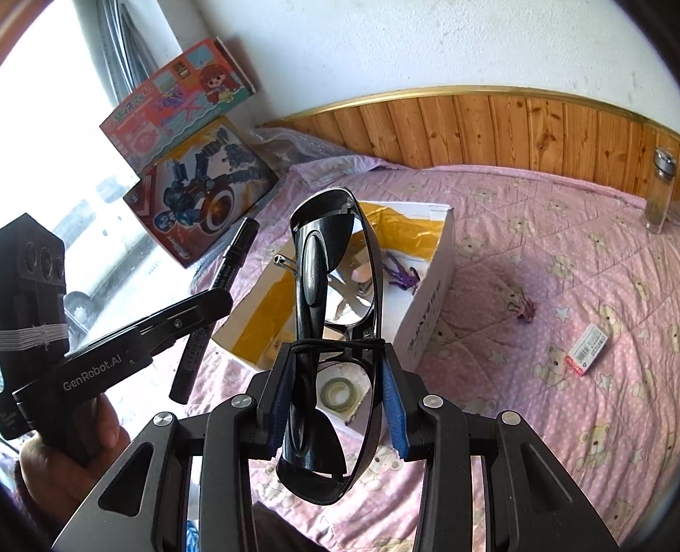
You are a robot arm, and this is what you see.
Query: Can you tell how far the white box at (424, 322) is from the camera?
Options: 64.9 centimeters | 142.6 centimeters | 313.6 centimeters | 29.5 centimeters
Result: 29.5 centimeters
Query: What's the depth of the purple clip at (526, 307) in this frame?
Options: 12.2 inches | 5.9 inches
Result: 12.2 inches
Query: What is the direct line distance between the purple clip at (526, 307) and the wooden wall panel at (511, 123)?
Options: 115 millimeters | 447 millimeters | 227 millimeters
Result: 447 millimeters
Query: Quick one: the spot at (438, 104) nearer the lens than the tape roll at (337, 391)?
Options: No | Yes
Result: No
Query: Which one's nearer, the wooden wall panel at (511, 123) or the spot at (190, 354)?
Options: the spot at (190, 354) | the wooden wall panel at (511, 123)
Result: the spot at (190, 354)
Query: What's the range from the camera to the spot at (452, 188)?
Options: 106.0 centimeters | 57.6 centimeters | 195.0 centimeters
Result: 57.6 centimeters
